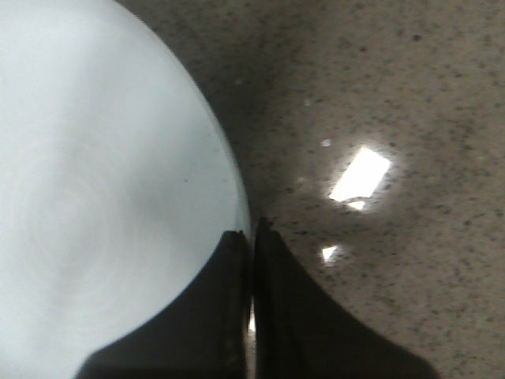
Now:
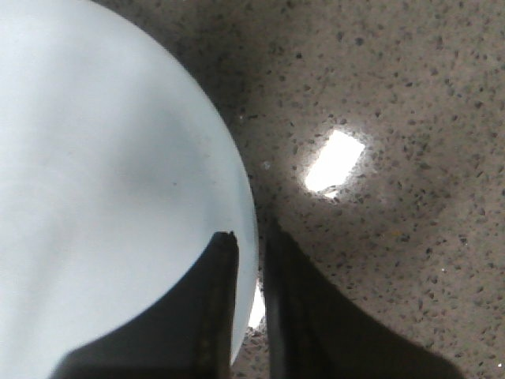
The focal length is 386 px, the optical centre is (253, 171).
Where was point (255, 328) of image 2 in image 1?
hidden
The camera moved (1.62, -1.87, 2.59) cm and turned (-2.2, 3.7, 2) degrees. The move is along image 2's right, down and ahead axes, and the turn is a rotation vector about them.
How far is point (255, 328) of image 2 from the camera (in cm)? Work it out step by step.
In image 1: hidden, so can't triangulate
Depth by eye ~ 15.8 cm
